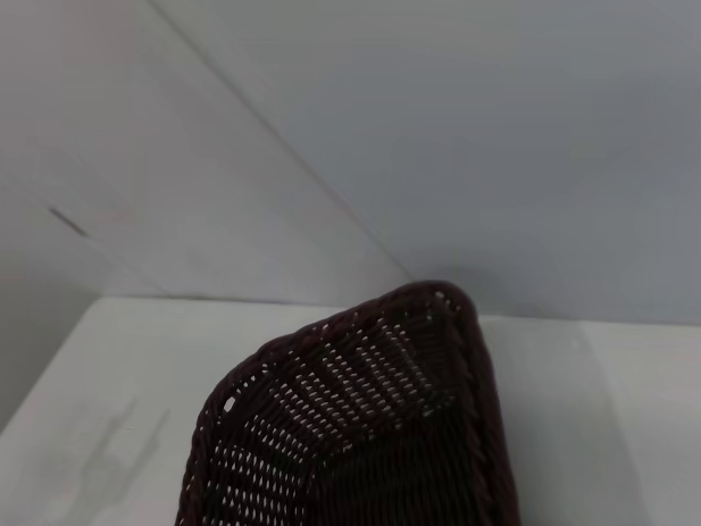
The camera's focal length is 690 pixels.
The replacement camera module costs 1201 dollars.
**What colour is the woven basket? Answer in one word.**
Brown

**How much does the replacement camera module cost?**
1201 dollars

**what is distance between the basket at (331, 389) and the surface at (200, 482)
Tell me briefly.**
Roughly 0.10 metres in a straight line.

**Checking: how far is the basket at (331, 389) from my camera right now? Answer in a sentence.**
The depth is 0.48 metres.

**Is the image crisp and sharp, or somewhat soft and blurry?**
The image is somewhat soft and blurry.

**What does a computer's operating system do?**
It manages the computer's hardware and lets other programs run on it.

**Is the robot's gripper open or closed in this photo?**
It can't be told, because no gripper fingers are visible in the photo.

